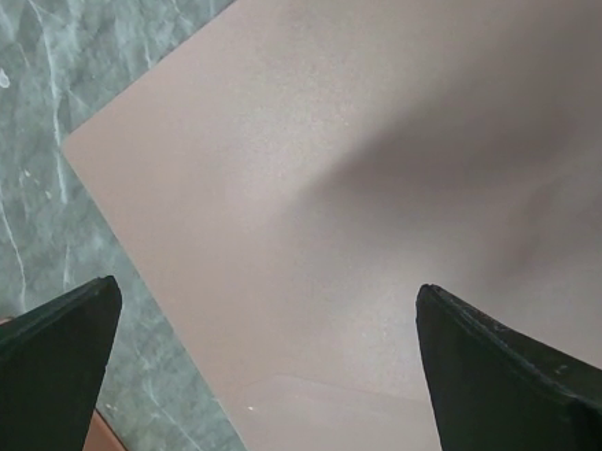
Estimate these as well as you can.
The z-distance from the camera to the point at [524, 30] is 18.6 cm.
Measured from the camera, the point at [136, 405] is 28.6 cm away.
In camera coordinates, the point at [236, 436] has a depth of 27.0 cm.
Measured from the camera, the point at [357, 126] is 21.2 cm away.
